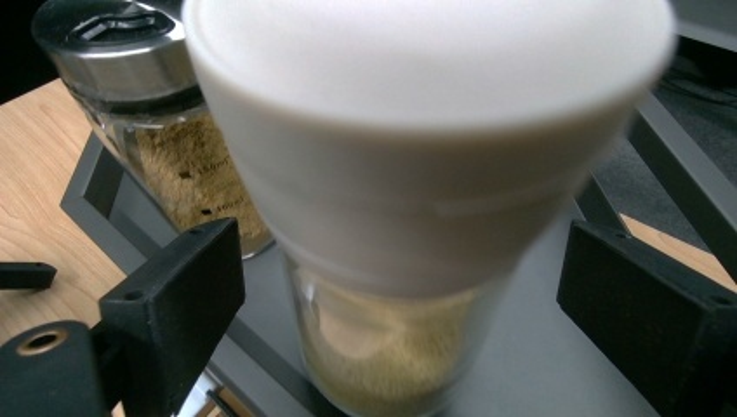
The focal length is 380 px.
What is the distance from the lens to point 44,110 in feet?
1.503

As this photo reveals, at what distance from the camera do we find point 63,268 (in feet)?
1.077

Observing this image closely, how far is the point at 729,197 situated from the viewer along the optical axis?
0.255 m

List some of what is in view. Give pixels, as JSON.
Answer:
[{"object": "silver lid", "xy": [148, 79]}, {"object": "white lid", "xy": [418, 174]}]

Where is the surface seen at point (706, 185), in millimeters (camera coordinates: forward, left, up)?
(261, -236, 16)

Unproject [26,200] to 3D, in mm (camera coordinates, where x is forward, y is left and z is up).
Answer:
(372, 338, 7)

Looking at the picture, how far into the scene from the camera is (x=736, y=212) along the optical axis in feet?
0.812

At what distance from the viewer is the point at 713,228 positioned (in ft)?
0.831

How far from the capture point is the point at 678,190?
0.275 m

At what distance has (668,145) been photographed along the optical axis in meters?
0.284

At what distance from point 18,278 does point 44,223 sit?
7.8 centimetres

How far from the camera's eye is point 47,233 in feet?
1.148
